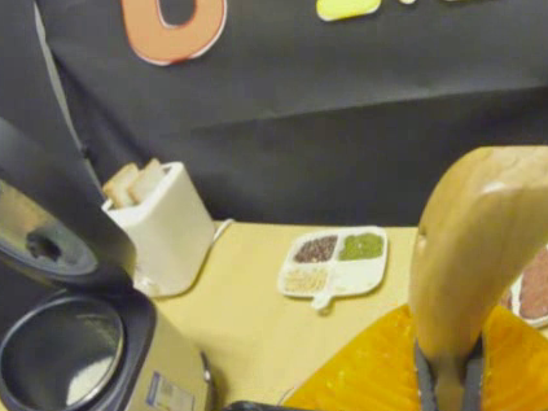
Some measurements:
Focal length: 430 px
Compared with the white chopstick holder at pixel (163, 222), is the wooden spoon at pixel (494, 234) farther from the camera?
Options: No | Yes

No

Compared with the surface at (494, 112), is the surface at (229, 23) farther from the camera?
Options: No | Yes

Yes

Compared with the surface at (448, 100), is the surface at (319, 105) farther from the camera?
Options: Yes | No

Yes

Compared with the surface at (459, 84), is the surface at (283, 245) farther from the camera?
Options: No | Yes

Yes

